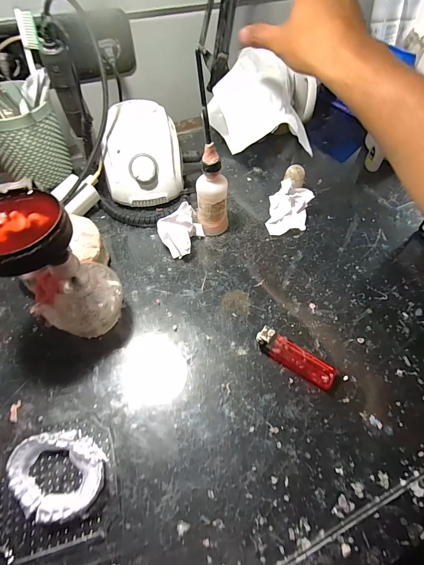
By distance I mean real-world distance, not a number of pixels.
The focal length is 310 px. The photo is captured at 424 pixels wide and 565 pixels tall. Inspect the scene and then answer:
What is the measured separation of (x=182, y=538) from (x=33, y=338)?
0.23 m

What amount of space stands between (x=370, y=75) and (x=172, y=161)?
0.782 feet

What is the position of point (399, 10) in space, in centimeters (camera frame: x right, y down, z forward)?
(33.0, -47.9, 55.3)

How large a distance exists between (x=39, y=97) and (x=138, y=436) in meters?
0.40

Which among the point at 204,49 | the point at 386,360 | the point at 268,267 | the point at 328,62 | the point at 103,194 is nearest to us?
the point at 328,62

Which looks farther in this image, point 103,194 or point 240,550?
point 103,194

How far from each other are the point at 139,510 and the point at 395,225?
0.44 m

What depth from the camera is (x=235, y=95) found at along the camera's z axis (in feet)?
1.44

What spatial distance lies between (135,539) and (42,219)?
25.4 cm

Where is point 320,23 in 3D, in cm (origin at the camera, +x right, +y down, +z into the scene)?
(9.8, -23.6, 28.5)

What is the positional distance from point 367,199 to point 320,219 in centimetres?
8.5

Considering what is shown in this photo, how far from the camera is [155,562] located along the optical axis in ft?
0.76

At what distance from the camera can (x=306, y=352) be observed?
0.31 m

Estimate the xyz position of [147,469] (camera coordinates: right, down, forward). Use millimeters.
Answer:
(-54, 157, 264)

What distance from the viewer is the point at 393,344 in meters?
0.33

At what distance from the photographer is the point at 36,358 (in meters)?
0.32

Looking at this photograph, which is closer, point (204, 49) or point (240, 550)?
point (240, 550)

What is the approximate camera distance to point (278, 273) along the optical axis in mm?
382

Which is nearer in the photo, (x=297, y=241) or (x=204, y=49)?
(x=297, y=241)

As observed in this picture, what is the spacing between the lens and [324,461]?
0.891 feet

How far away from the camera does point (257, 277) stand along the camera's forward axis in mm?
378

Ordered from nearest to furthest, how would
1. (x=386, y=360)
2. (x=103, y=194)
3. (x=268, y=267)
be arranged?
(x=386, y=360)
(x=268, y=267)
(x=103, y=194)

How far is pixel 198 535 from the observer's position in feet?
0.79
